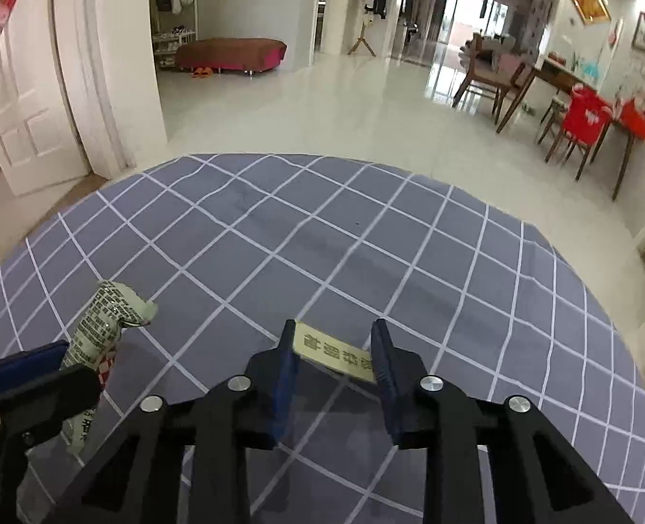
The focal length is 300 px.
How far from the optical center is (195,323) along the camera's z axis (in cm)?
12.4

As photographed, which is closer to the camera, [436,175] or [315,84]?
[436,175]

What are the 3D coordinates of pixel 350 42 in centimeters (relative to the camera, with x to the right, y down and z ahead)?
(33.5, -291.4, 313.1)

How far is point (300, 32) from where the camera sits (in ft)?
7.277

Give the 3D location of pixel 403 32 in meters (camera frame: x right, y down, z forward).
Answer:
(1.159, -3.408, 3.282)

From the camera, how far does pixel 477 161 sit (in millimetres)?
1644

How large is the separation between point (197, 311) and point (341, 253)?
7.9cm

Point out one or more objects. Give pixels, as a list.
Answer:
- white door [17,103]
- small flat beige card-like scrap [334,351]

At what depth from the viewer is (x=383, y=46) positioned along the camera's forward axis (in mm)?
3149

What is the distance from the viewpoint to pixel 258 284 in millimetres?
140

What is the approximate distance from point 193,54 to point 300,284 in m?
3.306

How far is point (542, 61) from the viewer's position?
2232 millimetres

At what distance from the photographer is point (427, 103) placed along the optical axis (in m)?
2.216

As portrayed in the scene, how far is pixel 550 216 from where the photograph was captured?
1.380 meters

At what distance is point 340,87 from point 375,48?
1783mm

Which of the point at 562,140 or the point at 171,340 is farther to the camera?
the point at 562,140

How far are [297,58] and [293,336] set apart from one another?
3112mm

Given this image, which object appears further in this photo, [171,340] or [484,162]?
[484,162]
